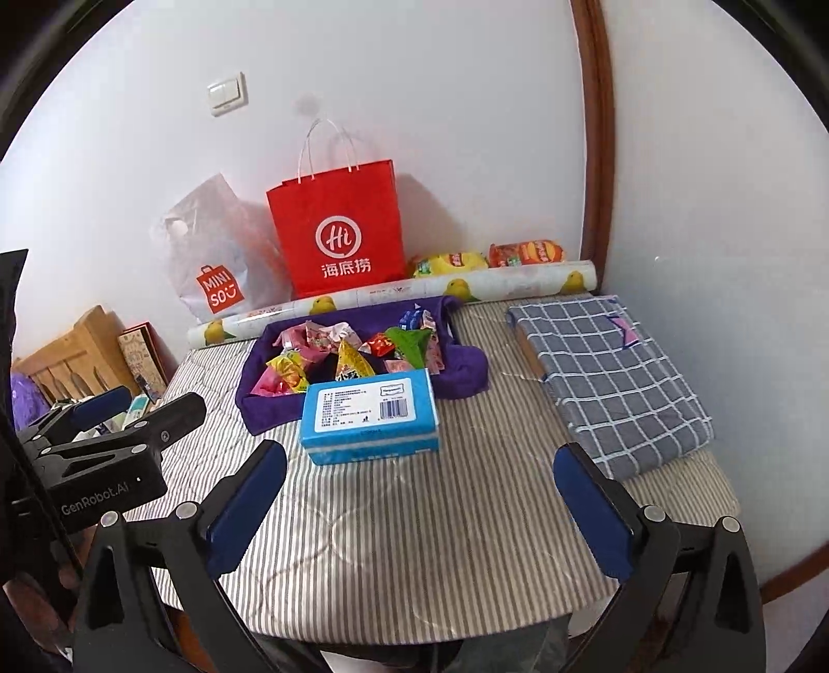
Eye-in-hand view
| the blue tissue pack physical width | 3.8 inches |
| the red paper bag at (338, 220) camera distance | 20.4 inches |
